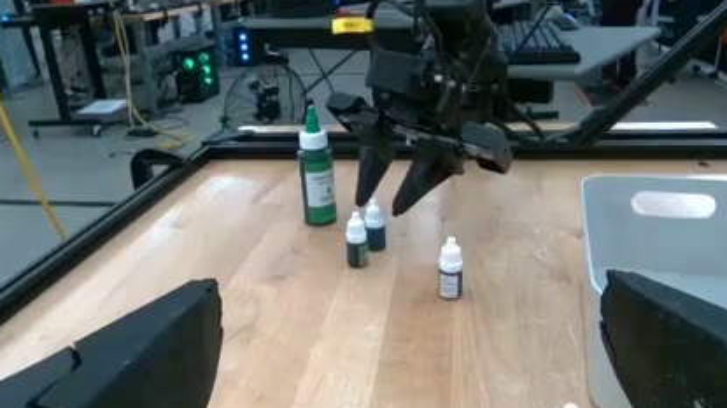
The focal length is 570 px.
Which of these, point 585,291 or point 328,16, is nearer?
point 585,291

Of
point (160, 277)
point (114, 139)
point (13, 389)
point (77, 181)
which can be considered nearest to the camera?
point (13, 389)

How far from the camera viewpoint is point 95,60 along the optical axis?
4271 mm

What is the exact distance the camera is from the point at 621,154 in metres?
0.710

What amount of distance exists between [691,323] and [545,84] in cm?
96.3

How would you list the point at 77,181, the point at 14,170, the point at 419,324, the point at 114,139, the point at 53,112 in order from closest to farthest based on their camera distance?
1. the point at 419,324
2. the point at 77,181
3. the point at 14,170
4. the point at 114,139
5. the point at 53,112

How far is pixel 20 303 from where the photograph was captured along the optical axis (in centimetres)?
46.9

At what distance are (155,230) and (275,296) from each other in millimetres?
205

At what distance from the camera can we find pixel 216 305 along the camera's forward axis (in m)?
0.102

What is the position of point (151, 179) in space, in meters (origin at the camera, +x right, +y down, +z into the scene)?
(-0.266, -0.031, 0.705)

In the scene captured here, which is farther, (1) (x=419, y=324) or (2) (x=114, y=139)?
(2) (x=114, y=139)

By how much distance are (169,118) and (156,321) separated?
14.953ft

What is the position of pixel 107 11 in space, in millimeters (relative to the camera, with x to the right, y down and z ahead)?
(-1686, -1269, 3658)

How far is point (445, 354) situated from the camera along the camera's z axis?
0.383 metres

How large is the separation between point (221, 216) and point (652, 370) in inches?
22.34

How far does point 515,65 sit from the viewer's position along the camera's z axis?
3.147 ft

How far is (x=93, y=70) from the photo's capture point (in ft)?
14.091

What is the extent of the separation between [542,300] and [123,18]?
3899 mm

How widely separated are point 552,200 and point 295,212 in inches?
10.91

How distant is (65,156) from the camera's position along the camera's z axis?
12.201 feet

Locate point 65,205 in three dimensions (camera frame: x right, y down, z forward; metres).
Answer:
(-1.540, 0.009, 2.894)

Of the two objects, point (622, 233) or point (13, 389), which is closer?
point (13, 389)

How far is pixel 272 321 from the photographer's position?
0.432m
